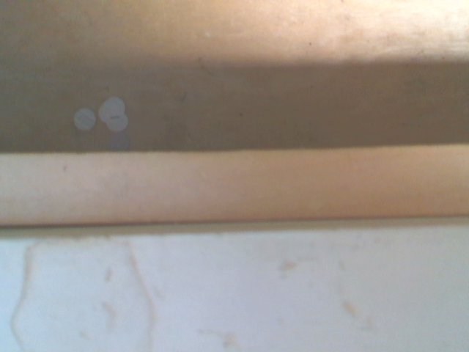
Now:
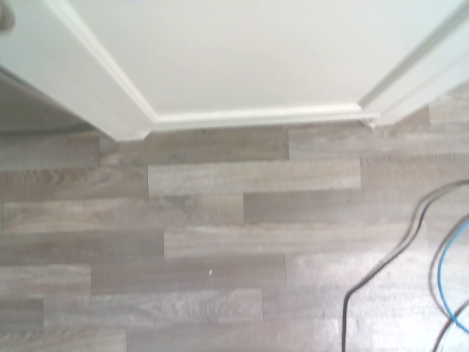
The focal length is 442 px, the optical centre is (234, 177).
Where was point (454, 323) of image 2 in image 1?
out of view
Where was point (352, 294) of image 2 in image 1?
out of view
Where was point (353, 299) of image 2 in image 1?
out of view
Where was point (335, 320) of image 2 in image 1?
out of view
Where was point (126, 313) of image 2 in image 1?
out of view
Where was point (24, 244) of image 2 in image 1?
out of view
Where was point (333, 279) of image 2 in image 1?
out of view
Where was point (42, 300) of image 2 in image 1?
out of view
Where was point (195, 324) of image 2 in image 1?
out of view
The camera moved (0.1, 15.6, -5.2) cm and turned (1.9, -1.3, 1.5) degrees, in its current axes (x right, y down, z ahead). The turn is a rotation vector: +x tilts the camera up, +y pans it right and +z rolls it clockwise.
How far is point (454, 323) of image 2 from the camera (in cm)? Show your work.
Match in image 1: out of view, so can't triangulate
Depth ≈ 88.6 cm
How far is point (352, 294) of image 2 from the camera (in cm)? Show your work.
Match in image 1: out of view, so can't triangulate
Depth ≈ 88.7 cm
